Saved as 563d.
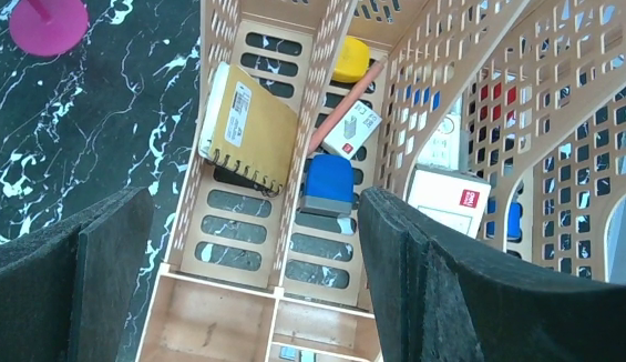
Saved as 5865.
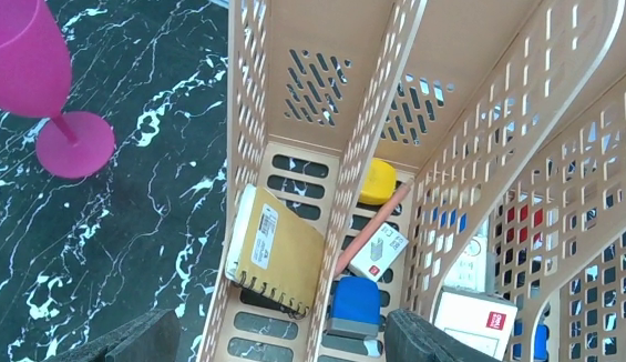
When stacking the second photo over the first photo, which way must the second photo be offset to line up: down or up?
up
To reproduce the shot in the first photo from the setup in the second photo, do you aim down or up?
down
